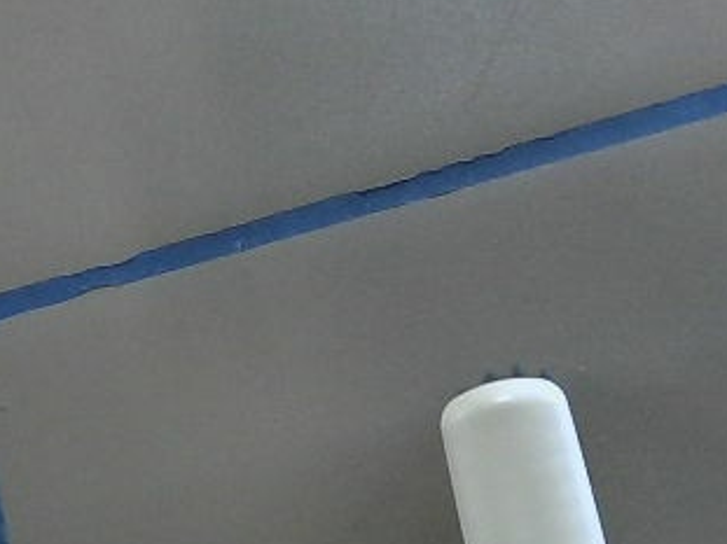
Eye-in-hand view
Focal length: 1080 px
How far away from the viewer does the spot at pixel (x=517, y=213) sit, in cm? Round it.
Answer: 38
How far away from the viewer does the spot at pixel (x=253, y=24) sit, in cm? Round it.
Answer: 41
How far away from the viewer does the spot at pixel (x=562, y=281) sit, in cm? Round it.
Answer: 38
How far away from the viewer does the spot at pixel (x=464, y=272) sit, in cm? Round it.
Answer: 38
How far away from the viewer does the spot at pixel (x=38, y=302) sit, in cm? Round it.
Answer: 41
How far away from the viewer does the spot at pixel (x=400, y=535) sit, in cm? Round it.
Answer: 38
